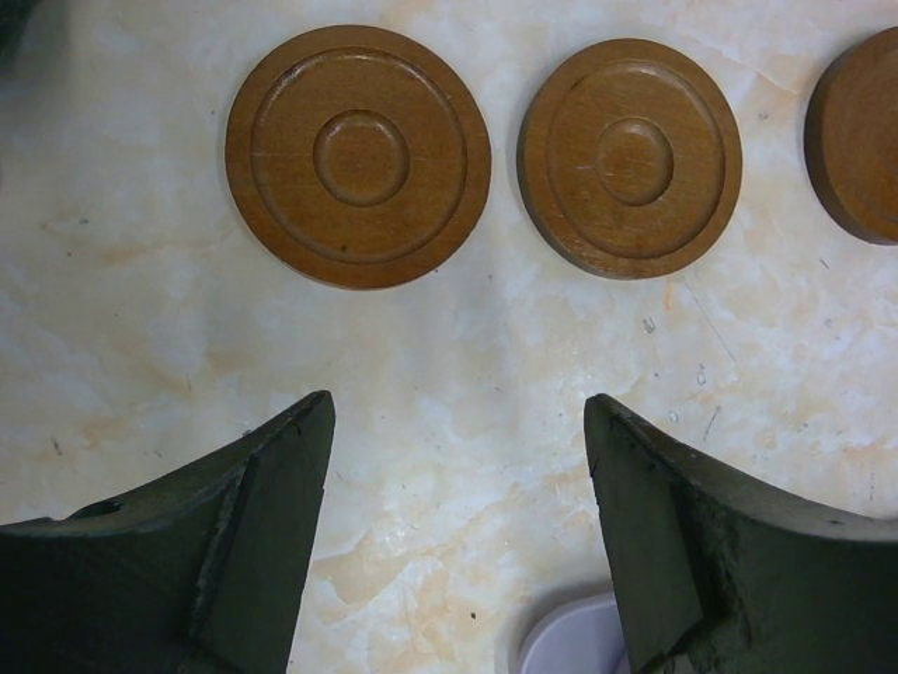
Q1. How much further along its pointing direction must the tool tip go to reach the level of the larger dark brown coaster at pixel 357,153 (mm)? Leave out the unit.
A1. 127

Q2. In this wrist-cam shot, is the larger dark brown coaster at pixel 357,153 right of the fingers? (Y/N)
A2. N

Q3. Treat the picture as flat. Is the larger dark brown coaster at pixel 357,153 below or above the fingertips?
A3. above

